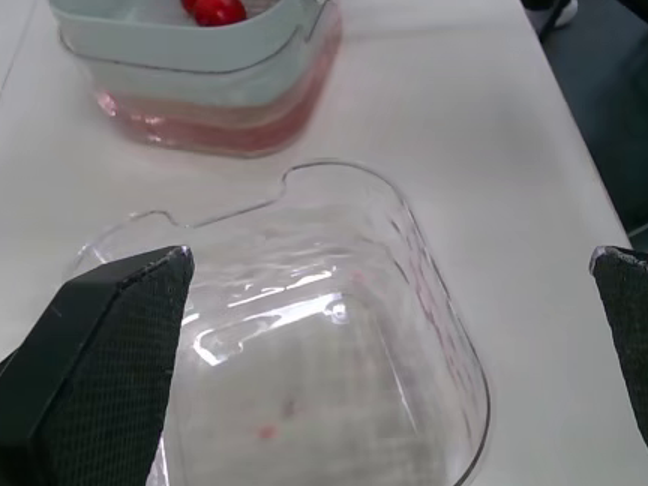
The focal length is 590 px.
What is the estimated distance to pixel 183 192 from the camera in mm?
357

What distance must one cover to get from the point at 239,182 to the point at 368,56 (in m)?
0.136

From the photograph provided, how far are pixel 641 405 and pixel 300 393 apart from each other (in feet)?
0.682

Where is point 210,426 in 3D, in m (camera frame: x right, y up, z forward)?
(-0.052, -0.085, 0.277)

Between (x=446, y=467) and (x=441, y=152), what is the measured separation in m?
0.181

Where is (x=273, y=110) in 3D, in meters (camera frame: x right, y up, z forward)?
(-0.028, 0.075, 0.332)

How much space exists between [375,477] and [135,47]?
0.780ft

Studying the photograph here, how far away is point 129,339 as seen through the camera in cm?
7.5

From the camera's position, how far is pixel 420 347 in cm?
28.7

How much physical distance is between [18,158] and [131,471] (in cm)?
37.4

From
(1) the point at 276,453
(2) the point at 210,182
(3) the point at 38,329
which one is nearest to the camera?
(3) the point at 38,329

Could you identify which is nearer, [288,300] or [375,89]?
[288,300]

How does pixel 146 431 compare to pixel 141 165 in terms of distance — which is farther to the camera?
pixel 141 165

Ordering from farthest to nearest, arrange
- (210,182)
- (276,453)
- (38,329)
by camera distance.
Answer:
(210,182) → (276,453) → (38,329)

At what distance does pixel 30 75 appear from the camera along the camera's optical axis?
439 millimetres

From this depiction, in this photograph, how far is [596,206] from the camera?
0.321 meters

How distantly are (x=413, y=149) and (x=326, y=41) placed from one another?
8.9cm

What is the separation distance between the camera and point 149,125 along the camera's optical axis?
36.4cm

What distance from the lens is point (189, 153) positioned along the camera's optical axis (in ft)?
1.224

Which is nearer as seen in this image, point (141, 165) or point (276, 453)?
point (276, 453)

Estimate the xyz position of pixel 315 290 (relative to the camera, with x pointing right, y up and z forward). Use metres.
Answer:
(-0.004, -0.024, 0.308)

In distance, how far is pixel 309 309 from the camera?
303 mm

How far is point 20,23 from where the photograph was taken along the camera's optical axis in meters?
0.479
